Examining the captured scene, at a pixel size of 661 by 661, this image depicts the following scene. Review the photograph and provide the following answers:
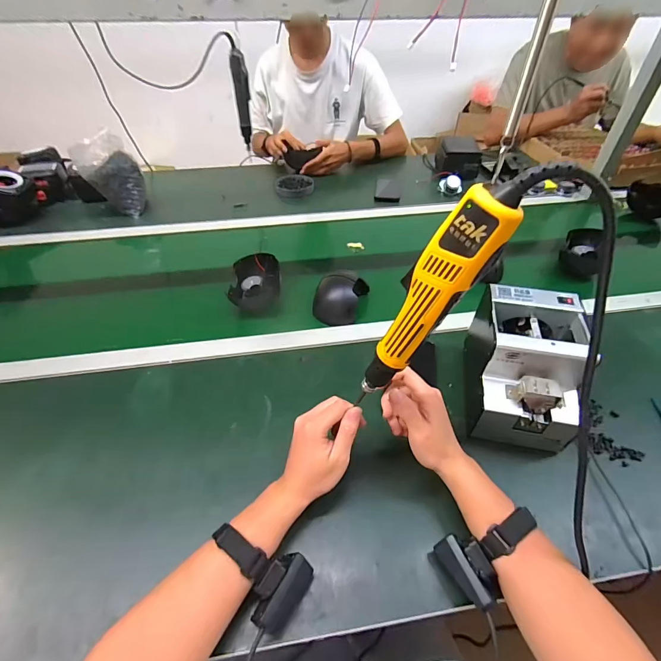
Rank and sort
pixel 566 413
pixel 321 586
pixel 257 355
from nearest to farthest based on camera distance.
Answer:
pixel 321 586 → pixel 566 413 → pixel 257 355

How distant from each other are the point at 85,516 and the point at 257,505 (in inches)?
9.17

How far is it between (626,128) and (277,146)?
37.95 inches

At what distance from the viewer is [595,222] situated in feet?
3.688

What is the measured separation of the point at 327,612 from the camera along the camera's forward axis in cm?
38.9

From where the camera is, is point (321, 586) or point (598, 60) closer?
point (321, 586)

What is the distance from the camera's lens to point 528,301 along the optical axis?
1.687 ft

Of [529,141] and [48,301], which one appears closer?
[48,301]

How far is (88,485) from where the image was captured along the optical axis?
497mm

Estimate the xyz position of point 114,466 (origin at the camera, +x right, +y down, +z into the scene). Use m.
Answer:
(-0.300, 0.189, 0.508)

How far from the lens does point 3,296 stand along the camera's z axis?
1.035 metres

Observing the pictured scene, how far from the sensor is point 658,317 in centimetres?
70.3

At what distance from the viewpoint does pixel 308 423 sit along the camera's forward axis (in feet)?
1.366

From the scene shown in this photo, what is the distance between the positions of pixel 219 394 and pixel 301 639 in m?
0.340

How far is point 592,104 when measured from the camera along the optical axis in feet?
3.842

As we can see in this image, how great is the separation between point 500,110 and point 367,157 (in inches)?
24.25

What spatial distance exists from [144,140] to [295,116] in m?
0.726

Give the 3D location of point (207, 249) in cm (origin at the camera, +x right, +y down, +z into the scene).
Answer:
(-44.9, -29.3, 133.2)

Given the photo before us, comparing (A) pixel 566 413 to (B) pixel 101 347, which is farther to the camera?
(B) pixel 101 347

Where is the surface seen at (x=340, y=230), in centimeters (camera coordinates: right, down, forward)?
(4.0, -40.2, 147.5)

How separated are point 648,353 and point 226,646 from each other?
2.487ft

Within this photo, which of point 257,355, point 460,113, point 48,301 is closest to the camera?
point 257,355

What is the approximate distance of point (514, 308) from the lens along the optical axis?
1.744 feet
